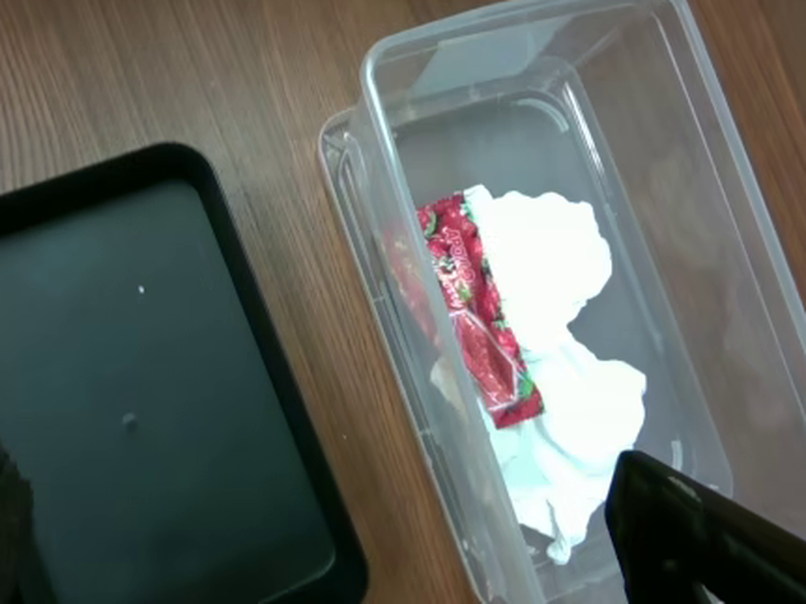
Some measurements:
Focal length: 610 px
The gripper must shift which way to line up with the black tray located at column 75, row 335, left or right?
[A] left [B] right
A
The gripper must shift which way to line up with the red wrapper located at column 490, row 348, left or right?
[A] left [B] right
B
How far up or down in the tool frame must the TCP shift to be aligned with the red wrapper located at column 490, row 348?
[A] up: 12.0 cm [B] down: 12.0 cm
B
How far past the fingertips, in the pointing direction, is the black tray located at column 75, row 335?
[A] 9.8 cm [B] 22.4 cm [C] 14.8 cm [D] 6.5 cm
B
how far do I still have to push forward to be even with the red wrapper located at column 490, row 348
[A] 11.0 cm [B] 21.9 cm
B
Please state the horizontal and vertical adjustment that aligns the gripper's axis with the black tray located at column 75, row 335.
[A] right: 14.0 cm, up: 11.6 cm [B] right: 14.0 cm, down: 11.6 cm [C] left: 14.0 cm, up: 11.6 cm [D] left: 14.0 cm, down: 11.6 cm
D
